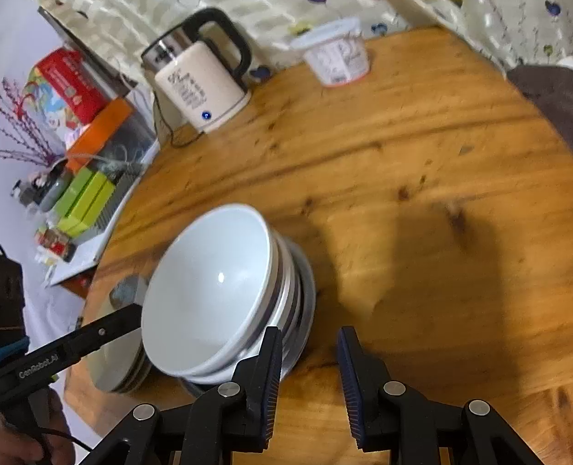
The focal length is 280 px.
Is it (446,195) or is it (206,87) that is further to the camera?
(206,87)

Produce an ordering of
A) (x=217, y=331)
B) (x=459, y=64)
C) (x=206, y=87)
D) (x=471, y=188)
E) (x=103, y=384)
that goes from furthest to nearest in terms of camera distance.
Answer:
(x=206, y=87)
(x=459, y=64)
(x=103, y=384)
(x=471, y=188)
(x=217, y=331)

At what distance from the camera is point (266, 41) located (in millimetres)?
534

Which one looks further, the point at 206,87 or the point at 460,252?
the point at 206,87

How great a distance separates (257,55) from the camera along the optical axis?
562 mm

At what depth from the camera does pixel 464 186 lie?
0.619 feet

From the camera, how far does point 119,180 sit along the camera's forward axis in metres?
0.68

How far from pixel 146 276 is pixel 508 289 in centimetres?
40.7

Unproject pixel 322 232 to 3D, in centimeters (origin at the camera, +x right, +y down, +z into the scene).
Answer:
(3.0, -0.1, 23.7)

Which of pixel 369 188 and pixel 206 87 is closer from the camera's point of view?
pixel 369 188

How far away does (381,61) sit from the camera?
395mm

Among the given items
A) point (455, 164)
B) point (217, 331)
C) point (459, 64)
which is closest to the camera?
point (217, 331)

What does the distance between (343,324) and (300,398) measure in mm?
59

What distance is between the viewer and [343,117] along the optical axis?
0.33 m

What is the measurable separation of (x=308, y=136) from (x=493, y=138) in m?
0.22

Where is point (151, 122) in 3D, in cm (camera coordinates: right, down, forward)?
(-46.1, -38.4, 83.4)

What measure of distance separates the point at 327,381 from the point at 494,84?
0.37 meters

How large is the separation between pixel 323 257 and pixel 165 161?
54.6 cm

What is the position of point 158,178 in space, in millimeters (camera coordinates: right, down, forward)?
(-281, -124, 571)

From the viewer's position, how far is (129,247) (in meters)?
0.45

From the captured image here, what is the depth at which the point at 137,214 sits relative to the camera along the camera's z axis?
52.2 centimetres

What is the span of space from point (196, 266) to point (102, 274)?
0.42 meters

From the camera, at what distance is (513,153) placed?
0.18m
